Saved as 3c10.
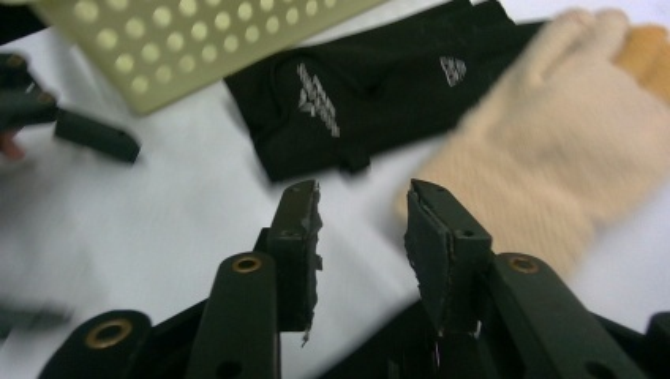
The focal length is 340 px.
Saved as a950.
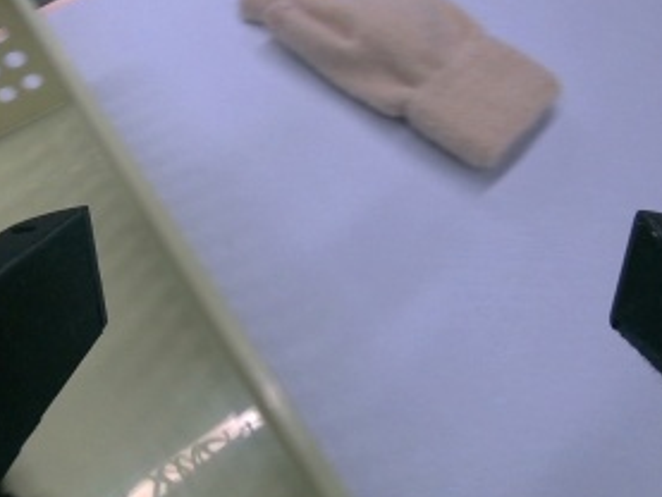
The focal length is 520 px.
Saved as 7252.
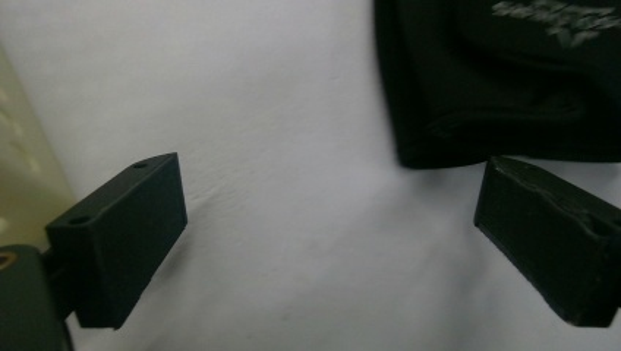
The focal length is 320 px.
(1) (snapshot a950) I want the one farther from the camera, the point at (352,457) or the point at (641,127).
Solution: point at (641,127)
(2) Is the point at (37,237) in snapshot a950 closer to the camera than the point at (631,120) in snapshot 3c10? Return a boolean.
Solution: true
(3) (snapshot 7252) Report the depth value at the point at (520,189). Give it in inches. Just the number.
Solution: 2.8
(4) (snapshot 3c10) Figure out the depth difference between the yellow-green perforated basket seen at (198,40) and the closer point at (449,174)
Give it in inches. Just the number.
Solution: 1.8
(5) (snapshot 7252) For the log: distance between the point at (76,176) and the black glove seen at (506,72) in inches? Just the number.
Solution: 5.9
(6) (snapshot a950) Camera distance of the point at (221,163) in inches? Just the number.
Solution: 10.7
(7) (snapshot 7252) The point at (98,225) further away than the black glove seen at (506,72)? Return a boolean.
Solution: false
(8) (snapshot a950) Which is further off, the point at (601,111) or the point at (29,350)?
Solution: point at (601,111)
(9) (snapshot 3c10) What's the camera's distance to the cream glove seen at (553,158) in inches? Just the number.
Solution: 5.6
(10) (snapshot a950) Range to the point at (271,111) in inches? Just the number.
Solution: 11.3
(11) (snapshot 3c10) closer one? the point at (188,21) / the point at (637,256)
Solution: point at (637,256)
